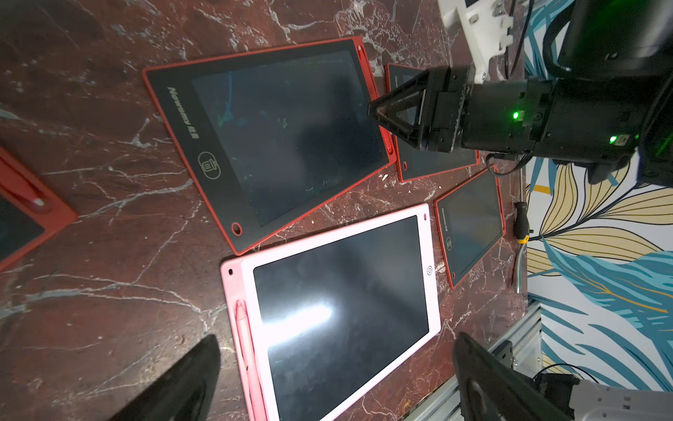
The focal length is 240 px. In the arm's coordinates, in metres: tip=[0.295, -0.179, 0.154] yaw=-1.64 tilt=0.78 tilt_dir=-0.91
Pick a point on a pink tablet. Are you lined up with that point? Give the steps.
Pink tablet: at (342, 314)
Where the gripper would land if lowered vertically: (244, 276)
Offset right in the picture ≈ 0.104 m
Offset up in the picture ≈ -0.055 m
Picture right, in the arm's axes = (cos(yaw), sin(yaw)) = (cos(-1.64), sin(-1.64)) = (-0.069, -0.998)
Picture up, in the arm's axes = (-sin(yaw), cos(yaw)) = (0.998, -0.069)
Move = offset right · picture right + offset up · picture up = 0.104 · (-0.069, -0.998) + (-0.055) · (0.998, -0.069) = (-0.062, -0.100) m
Goal = tip + move = (0.295, -0.179) + (-0.062, -0.100) = (0.233, -0.279) m
Length of the move = √((-0.062)² + (-0.100)²) = 0.118 m
Lined up (within 0.02 m)? 0.118 ≥ 0.02, so no
